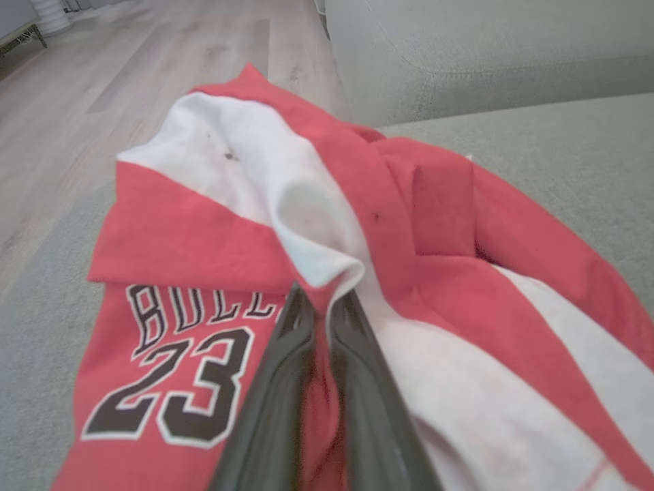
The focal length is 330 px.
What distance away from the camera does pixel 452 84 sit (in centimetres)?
43.8

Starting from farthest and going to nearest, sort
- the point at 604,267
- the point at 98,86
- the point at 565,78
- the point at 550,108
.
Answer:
the point at 98,86 → the point at 565,78 → the point at 550,108 → the point at 604,267

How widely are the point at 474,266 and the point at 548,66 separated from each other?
0.459 metres

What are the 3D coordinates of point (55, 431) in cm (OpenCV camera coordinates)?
(-12.5, 8.6, 14.3)

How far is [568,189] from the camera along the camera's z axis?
19.7 centimetres

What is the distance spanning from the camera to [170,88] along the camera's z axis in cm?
133.9

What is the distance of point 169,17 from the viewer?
2.157 metres

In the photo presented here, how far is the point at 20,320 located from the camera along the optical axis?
0.199 meters

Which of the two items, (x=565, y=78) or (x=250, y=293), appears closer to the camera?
(x=250, y=293)

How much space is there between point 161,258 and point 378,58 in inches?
21.95

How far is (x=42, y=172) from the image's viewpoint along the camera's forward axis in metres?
1.017

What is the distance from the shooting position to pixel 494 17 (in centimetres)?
47.6

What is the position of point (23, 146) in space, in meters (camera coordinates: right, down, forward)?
(-1.087, -0.355, 1.154)

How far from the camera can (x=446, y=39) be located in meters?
0.464

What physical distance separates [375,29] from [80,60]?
1.926 m

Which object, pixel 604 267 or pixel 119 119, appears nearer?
pixel 604 267

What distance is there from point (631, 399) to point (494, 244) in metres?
0.063

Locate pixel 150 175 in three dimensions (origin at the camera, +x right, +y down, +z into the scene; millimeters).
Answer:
(-62, -25, 117)

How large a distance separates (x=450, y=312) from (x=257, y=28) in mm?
2065

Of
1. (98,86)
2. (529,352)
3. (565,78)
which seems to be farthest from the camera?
(98,86)

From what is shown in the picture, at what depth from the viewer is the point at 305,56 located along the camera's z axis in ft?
4.664

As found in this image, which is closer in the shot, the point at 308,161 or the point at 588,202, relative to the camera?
the point at 308,161

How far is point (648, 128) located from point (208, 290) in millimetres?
316
